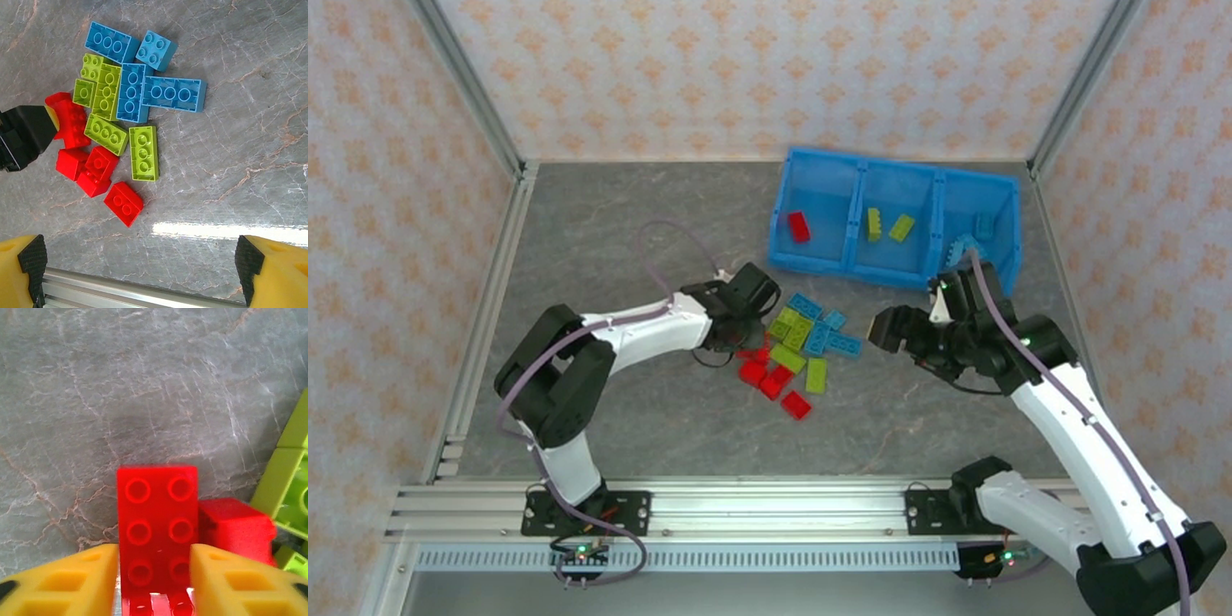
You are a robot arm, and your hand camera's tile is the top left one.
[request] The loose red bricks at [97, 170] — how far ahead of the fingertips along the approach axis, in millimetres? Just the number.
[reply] 215
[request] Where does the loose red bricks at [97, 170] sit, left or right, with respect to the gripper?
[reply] left
